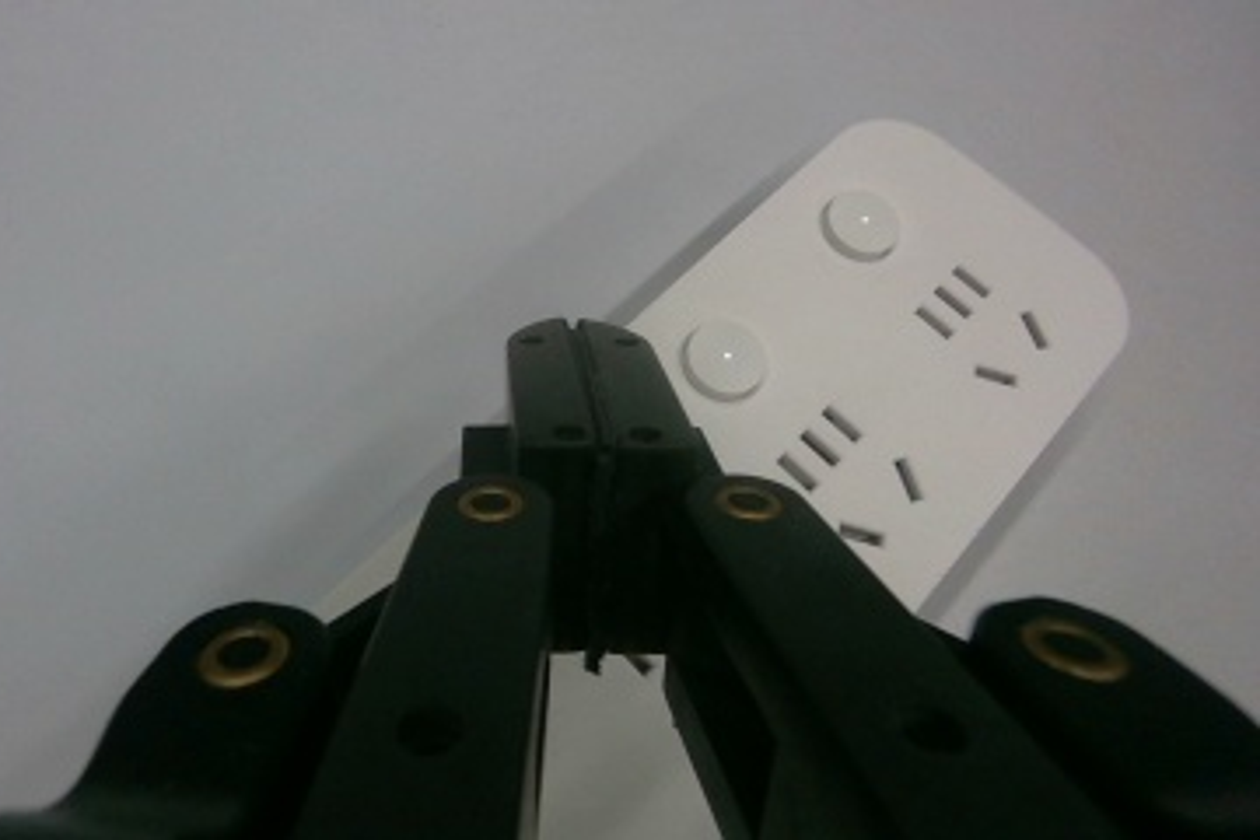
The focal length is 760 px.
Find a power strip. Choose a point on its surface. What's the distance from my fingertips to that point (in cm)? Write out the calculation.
Where the fingertips would meet: pixel (586, 434), depth ≈ 11.2 cm
Power strip: pixel (887, 337), depth ≈ 14.0 cm
Forward = object depth - fingertip depth = 14.0 - 11.2 = 2.8 cm
Right of the fingertips ≈ 5.8 cm
Down from the fingertips ≈ -1.7 cm
Distance = sqrt(forward^2 + right^2 + down^2) = sqrt(2.8^2 + 5.8^2 + (-1.7)^2) = 6.7 cm
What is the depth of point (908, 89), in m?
0.20
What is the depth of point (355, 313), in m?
0.17
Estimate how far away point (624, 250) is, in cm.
18.0
